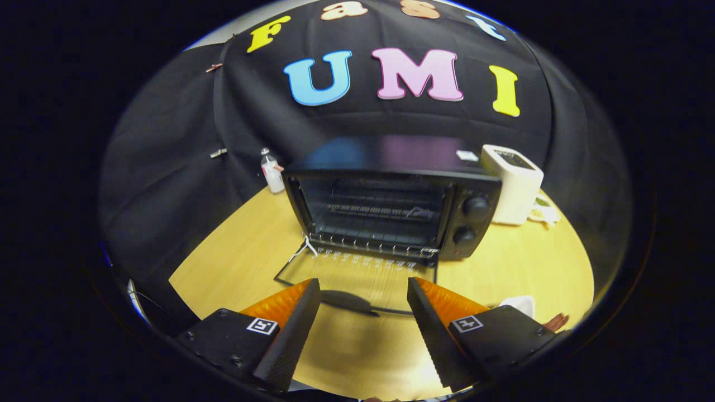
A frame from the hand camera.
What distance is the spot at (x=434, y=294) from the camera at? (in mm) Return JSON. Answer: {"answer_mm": 107}
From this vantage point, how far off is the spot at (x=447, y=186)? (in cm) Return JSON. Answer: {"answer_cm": 21.4}
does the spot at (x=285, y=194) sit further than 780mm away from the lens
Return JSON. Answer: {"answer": false}
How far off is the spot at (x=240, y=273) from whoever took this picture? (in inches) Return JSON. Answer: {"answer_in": 13.0}
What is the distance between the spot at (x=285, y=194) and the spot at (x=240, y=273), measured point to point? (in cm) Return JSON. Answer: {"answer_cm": 36.0}
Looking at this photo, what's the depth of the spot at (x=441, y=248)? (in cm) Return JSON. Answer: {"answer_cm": 28.4}
